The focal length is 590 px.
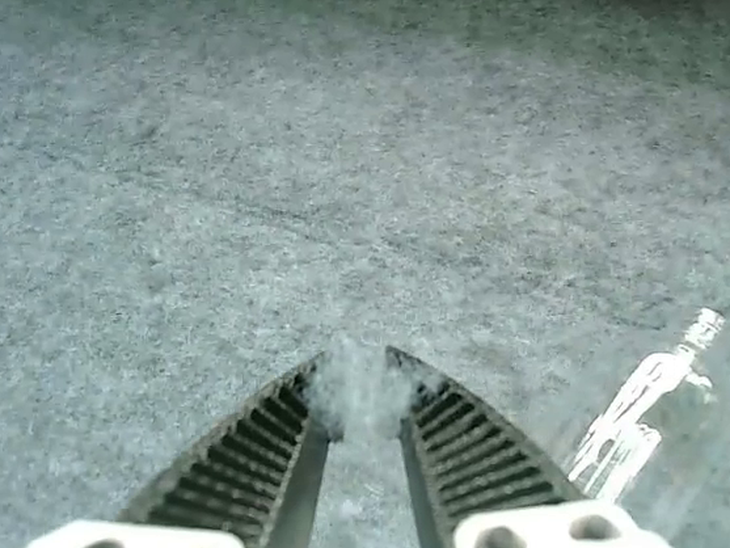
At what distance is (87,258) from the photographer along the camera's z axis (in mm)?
244

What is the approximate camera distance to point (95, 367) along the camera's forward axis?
0.709 feet

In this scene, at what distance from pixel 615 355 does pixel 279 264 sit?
0.128 metres

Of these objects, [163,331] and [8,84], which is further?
[8,84]

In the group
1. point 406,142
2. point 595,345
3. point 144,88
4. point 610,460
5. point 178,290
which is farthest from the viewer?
point 144,88

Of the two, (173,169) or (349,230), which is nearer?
(349,230)

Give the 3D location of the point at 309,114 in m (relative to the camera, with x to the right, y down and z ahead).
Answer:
(-0.026, -0.076, 0.281)

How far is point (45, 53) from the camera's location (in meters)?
0.326

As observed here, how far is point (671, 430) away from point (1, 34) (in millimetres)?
387

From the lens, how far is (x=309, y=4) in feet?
1.091

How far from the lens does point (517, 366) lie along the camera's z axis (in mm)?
201

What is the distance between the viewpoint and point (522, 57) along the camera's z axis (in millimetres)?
291

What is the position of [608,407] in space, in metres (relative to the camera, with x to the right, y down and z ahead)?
(0.079, 0.043, 0.191)

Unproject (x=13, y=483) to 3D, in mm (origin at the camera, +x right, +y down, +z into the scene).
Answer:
(-114, 68, 196)

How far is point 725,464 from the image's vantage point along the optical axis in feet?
0.582

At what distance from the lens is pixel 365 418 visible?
118mm

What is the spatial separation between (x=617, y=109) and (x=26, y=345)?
0.264 m

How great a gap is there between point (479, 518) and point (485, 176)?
0.189 meters

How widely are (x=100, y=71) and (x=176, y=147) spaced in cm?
7.9

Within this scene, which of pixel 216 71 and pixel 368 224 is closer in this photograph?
pixel 368 224

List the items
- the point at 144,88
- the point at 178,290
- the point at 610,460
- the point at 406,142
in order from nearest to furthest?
the point at 610,460
the point at 178,290
the point at 406,142
the point at 144,88

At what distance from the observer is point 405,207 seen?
0.801 feet

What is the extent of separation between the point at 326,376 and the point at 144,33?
11.17 inches
